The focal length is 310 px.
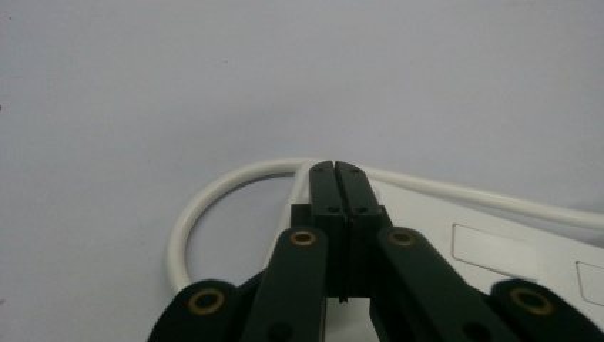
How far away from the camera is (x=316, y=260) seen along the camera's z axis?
0.211 ft

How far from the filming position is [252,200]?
0.142 meters

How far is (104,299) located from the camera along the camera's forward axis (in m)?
0.116

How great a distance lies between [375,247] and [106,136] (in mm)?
146

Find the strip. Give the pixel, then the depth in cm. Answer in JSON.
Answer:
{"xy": [497, 250], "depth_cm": 11.1}

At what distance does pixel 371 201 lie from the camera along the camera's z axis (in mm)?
83

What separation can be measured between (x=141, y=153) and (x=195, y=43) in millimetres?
86

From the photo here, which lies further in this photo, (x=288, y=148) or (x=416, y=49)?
(x=416, y=49)

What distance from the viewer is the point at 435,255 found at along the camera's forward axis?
0.066m

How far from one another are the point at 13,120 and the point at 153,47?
0.082 metres

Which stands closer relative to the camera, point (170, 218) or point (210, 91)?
point (170, 218)

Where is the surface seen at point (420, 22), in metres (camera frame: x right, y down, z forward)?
(0.087, -0.109, 0.225)

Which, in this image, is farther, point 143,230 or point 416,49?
point 416,49

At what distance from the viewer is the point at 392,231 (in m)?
0.074

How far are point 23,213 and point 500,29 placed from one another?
1.013 ft

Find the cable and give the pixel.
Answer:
[214, 195]

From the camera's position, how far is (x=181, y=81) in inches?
6.97

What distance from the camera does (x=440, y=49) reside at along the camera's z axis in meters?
0.210

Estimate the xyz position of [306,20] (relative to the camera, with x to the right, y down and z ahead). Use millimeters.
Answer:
(3, -105, 216)
